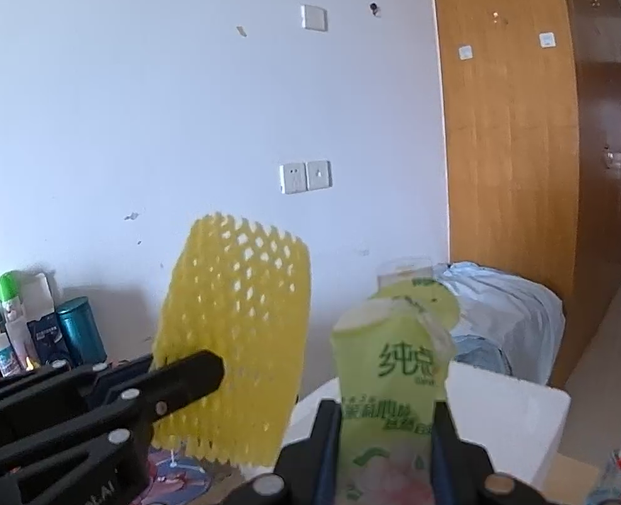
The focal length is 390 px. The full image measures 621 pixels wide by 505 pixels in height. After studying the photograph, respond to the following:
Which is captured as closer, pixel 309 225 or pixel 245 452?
pixel 245 452

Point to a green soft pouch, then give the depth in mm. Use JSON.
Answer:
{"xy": [391, 438], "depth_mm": 90}

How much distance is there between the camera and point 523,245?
53.63 inches

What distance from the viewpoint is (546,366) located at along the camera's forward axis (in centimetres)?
119.6

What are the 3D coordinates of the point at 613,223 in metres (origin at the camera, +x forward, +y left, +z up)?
(1.755, -1.742, 0.247)

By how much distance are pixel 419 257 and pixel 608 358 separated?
49.18 inches

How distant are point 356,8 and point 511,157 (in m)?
0.810

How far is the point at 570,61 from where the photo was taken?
3.367ft

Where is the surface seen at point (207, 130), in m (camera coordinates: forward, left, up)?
(0.937, 0.270, 0.317)

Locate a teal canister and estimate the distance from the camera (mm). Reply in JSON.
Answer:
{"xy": [81, 328], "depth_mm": 715}

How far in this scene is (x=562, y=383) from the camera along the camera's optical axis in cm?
137.9

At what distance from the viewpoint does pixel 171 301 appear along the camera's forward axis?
0.158 meters

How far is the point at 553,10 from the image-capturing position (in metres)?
1.010

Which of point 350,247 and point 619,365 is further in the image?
point 619,365

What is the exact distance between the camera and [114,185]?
81.2 centimetres

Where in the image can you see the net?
(234, 344)

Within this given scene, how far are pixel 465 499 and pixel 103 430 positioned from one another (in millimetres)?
105

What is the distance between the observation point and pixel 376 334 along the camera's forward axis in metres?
0.104

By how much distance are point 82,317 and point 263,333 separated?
73.7cm
